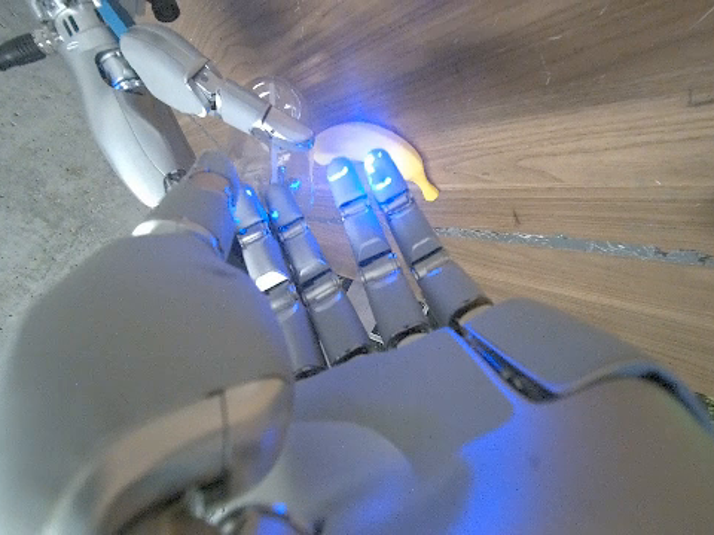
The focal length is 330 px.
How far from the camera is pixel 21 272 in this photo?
0.638m

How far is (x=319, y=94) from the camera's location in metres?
0.361

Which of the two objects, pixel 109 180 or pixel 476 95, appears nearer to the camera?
pixel 476 95

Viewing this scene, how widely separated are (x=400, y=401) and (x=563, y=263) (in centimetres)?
36.5

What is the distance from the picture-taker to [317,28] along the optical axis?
291 mm

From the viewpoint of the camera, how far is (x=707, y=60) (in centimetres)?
17.4

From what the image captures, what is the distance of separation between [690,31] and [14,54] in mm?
391

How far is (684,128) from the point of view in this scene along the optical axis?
0.664 ft

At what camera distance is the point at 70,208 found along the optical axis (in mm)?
676

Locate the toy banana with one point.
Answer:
(390, 143)

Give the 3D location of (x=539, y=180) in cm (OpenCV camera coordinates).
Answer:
(15.6, -6.8, 29.1)

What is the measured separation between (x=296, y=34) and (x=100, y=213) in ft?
2.123

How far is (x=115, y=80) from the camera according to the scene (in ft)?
0.671

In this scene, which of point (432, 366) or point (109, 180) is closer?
point (432, 366)

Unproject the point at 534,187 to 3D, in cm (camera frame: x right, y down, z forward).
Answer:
(15.7, -6.5, 30.1)

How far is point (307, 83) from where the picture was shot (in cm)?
35.8

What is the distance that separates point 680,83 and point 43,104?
911 mm

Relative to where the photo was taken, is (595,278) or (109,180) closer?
(595,278)
